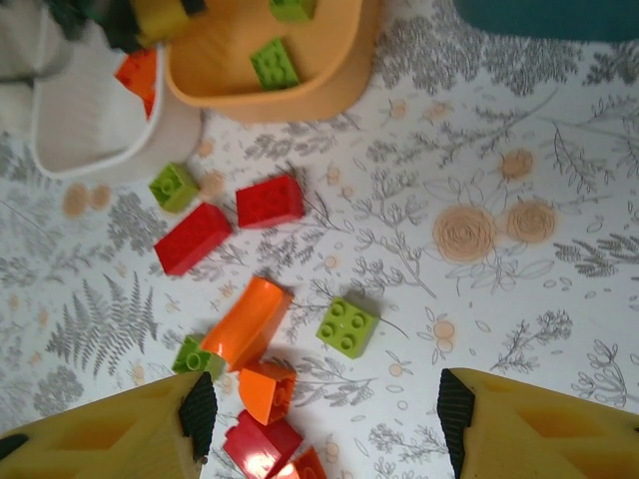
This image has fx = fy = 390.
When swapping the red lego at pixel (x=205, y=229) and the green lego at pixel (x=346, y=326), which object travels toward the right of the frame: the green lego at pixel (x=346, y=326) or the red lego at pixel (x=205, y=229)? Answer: the red lego
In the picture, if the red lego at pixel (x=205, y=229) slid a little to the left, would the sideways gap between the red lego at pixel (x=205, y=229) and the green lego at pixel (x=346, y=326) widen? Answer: yes
